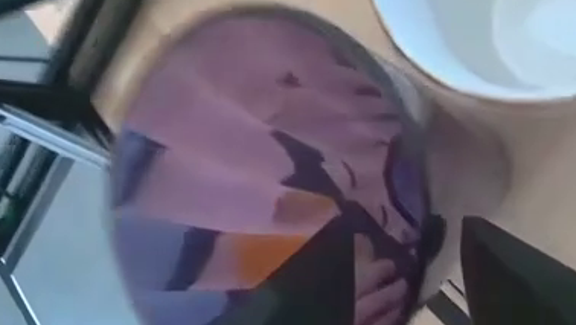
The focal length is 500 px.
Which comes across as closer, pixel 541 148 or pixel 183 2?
pixel 541 148

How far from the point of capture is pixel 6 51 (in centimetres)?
61.9

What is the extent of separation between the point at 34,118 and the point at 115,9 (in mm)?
149

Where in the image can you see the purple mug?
(267,177)

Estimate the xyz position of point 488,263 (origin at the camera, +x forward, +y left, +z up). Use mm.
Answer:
(84, -36, -18)

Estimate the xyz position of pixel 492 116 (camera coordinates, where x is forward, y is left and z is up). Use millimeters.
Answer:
(222, -98, 22)

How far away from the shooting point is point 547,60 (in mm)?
205

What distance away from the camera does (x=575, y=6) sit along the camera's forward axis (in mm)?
200

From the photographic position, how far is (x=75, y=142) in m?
0.595

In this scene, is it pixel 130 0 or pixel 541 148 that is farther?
pixel 130 0

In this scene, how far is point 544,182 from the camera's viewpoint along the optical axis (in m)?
0.210

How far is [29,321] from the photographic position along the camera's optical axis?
2271 mm

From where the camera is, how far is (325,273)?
75 millimetres

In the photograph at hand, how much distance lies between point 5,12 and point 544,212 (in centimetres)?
50.3

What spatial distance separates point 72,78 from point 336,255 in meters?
0.628

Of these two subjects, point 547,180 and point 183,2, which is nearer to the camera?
point 547,180

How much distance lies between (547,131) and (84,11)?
557mm

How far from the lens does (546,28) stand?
0.207m
